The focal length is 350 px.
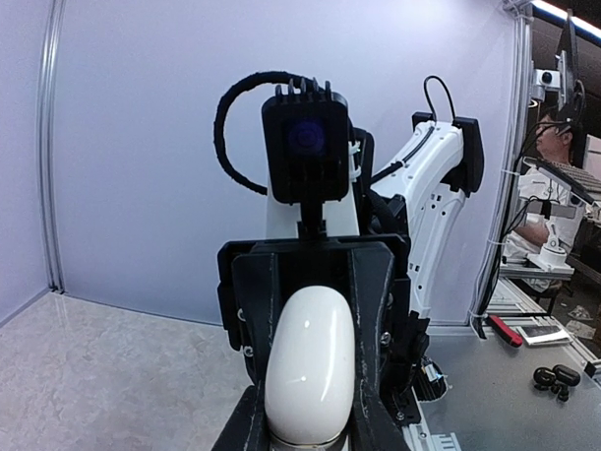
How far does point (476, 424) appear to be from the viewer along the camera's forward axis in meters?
0.426

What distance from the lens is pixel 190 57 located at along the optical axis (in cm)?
60.1

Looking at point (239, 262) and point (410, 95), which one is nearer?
point (239, 262)

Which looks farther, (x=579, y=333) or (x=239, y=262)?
(x=579, y=333)

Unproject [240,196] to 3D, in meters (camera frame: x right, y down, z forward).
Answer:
(-0.117, -0.057, 0.672)

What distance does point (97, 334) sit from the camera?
562mm

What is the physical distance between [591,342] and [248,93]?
2.840m

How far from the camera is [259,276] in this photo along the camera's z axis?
0.485 ft

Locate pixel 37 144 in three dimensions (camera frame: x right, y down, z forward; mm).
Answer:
(-603, -187, 625)

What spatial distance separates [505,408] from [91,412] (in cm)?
64.4

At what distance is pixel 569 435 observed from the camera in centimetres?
36.7

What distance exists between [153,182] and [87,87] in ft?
0.896

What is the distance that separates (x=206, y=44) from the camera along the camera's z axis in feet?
1.949

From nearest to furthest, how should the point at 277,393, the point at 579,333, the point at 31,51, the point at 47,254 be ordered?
the point at 277,393 < the point at 31,51 < the point at 47,254 < the point at 579,333

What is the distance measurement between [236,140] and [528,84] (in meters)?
0.613

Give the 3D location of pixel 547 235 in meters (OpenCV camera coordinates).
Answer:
(0.968, 0.040, 1.127)

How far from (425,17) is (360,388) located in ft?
2.278

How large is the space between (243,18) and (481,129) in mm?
517

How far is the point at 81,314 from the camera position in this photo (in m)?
0.612

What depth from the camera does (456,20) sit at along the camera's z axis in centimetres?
56.1

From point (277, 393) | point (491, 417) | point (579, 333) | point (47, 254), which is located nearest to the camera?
point (277, 393)

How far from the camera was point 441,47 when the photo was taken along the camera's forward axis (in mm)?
579

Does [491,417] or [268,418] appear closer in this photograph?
[268,418]
